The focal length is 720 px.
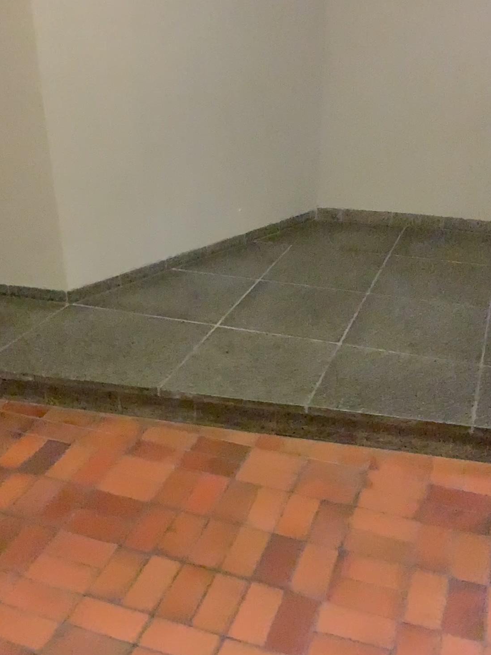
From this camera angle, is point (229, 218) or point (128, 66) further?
point (229, 218)

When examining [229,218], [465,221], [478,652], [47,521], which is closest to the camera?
[478,652]

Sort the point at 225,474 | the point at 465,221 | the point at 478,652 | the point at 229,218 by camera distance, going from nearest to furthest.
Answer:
1. the point at 478,652
2. the point at 225,474
3. the point at 229,218
4. the point at 465,221

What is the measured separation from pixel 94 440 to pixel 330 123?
2609 millimetres

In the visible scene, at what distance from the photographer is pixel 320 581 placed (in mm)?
1958

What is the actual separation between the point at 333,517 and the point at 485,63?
283 cm

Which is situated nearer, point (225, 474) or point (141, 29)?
point (225, 474)

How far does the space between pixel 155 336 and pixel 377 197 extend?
6.63 ft

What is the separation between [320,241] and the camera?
4175 millimetres

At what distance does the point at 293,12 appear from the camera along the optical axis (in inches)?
154

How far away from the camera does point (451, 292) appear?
3486 millimetres

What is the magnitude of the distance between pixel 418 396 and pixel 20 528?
1.42 metres

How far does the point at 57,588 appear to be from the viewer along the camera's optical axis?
192 centimetres

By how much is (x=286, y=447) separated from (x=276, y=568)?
1.94 ft

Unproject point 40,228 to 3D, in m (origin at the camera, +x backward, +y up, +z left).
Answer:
(-3.22, 0.45, 0.92)

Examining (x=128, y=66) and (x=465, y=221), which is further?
(x=465, y=221)

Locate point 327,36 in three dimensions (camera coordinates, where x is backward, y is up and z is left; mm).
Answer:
(-4122, 1649, -461)

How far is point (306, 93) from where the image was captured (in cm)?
418

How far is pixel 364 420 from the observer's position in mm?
2504

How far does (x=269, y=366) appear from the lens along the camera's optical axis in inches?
110

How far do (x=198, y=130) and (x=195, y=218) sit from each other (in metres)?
0.45

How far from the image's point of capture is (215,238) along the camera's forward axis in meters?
3.98

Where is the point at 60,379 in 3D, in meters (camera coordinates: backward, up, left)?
(-2.73, -0.20, 0.71)
